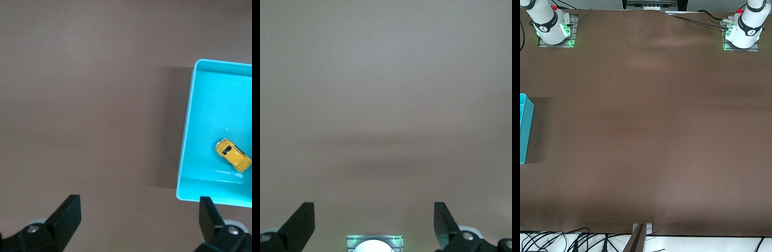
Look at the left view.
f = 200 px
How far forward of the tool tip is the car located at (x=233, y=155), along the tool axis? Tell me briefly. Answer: About 13.8 inches along the axis.
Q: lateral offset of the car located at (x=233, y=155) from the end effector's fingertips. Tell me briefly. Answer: Just about 8.5 inches to the right.
